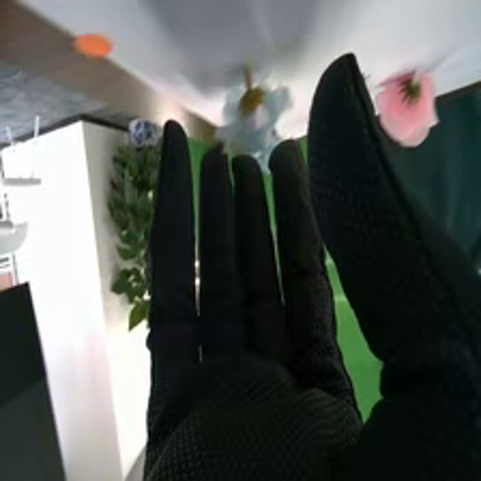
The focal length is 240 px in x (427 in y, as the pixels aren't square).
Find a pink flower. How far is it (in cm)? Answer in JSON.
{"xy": [406, 108], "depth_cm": 20.5}
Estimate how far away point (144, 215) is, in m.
2.58
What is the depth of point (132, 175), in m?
2.58
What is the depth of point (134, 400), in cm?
258.0
